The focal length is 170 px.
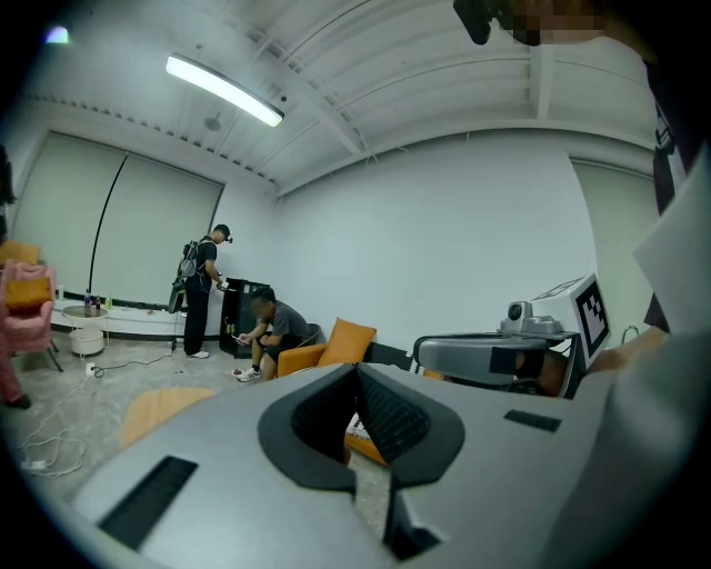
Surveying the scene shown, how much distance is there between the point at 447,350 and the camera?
10.9cm

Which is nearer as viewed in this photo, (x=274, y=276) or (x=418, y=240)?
(x=418, y=240)

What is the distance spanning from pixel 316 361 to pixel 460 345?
5.554 ft

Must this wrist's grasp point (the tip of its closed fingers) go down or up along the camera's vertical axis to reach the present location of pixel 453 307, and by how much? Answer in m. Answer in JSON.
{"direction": "down", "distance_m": 0.168}

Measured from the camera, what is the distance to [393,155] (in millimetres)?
1785

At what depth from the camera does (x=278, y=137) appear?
6.017 ft

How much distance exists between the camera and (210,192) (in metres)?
2.314

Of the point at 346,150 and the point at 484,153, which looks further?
the point at 346,150

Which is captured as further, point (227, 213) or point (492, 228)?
point (227, 213)

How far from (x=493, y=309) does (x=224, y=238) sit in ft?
10.157

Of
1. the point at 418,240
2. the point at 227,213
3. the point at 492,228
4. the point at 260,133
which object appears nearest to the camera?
the point at 492,228

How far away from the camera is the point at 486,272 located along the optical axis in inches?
43.76

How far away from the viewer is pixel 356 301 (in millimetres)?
1817

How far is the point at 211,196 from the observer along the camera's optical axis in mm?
2343

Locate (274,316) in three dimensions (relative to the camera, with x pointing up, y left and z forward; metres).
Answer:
(-0.374, 0.823, 1.610)

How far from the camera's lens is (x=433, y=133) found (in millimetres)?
1316

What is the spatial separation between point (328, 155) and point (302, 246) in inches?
57.70

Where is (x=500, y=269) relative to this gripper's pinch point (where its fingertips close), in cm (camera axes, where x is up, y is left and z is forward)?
(13.2, -109.6, 93.4)

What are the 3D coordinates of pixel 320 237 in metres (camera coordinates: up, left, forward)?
(0.612, 0.496, 2.341)

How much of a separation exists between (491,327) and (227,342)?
332.6cm

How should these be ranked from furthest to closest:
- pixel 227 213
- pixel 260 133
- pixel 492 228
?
pixel 227 213 → pixel 260 133 → pixel 492 228

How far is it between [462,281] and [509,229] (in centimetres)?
57.5

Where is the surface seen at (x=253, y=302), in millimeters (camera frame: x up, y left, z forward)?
(-231, 1014, 1529)

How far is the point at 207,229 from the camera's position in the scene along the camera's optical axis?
2.377 meters

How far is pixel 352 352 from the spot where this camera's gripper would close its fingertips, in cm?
145.6

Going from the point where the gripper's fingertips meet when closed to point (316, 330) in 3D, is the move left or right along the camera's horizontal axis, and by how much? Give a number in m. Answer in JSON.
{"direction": "left", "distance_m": 0.482}

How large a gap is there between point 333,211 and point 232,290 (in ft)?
6.290
